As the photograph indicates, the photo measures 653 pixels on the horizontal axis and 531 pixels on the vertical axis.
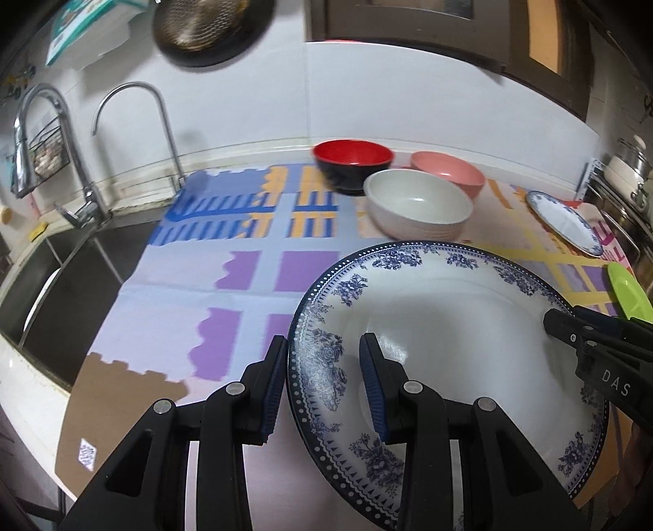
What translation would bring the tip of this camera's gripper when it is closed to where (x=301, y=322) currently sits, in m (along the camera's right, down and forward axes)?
(-0.011, -0.012, -0.004)

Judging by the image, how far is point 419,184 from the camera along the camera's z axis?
0.304 m

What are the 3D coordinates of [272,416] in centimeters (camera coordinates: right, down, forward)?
(-1.8, 4.9, 7.8)

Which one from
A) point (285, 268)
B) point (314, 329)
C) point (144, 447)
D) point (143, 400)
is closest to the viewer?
point (144, 447)

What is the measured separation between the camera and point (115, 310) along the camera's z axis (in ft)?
0.722

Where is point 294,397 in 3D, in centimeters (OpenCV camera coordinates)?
(-1.2, 5.1, 9.8)

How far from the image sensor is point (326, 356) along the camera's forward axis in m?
0.119

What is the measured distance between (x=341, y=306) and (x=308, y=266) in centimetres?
11.8

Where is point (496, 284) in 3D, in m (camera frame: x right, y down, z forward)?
(0.138, 0.005, 0.166)

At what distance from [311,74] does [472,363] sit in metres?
0.447

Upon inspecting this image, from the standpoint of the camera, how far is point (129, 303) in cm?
22.7

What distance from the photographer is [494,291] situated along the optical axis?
16.4 centimetres

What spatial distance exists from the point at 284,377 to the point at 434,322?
4.22 inches

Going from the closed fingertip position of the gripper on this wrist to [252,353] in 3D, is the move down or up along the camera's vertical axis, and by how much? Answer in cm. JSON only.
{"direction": "down", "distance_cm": 2.6}

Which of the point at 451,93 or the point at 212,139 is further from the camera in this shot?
the point at 212,139

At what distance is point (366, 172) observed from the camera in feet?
0.991

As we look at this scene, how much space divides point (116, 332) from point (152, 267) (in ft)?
0.329

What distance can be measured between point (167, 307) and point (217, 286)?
6.0 centimetres

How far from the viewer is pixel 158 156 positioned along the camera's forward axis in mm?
406

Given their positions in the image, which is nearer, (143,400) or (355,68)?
(143,400)

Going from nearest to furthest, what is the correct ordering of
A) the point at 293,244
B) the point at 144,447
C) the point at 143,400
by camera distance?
the point at 144,447
the point at 143,400
the point at 293,244

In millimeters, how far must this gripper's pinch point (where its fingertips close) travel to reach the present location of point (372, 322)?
35

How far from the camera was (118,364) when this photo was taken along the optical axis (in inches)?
6.80

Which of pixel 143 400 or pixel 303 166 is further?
pixel 303 166

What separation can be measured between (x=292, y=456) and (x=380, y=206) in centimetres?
23.0

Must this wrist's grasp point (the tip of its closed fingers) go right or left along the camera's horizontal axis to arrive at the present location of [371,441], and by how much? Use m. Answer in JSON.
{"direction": "right", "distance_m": 0.022}

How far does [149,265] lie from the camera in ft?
0.887
